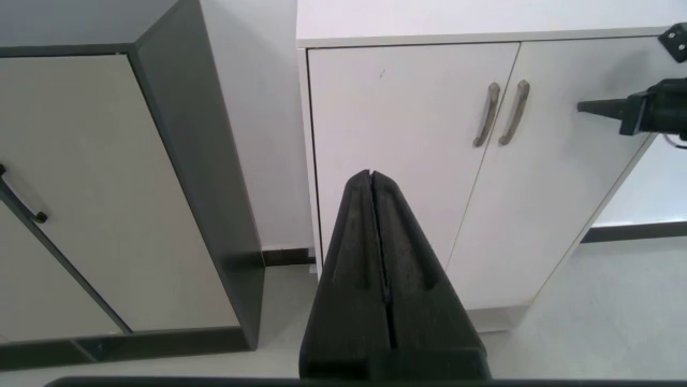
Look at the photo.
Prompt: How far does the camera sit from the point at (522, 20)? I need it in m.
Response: 0.398 m

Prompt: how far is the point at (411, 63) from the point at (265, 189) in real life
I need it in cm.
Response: 53.0 cm

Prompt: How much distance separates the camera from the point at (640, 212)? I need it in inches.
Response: 39.9 in

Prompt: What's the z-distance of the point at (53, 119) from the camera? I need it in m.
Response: 0.399 m

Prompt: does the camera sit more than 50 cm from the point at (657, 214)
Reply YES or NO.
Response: YES

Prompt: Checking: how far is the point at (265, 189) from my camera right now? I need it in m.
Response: 0.832 m

